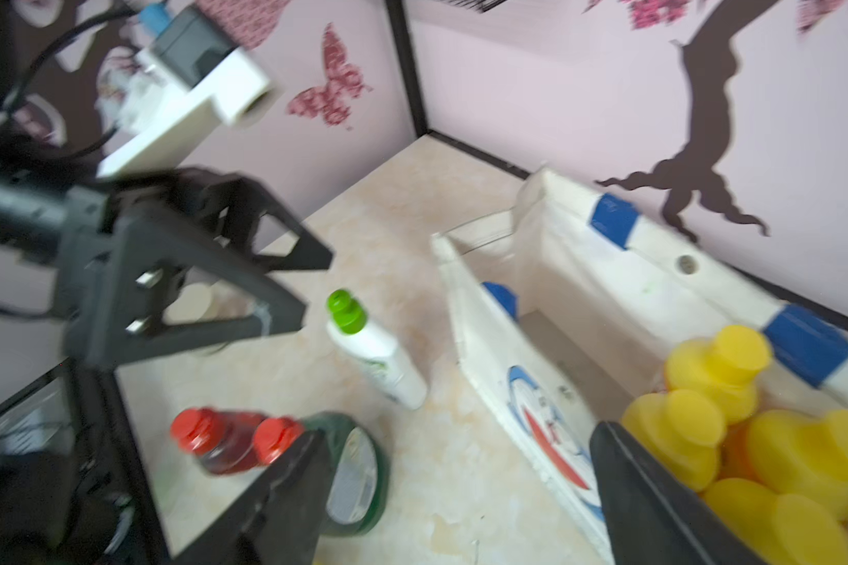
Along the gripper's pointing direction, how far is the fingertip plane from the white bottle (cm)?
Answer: 20.2 cm
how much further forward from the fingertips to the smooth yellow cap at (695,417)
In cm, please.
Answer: 6.9 cm
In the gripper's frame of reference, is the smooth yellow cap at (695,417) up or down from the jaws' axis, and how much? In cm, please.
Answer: 7.2 cm down
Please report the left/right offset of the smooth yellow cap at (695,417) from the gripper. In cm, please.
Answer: 12.7 cm to the right
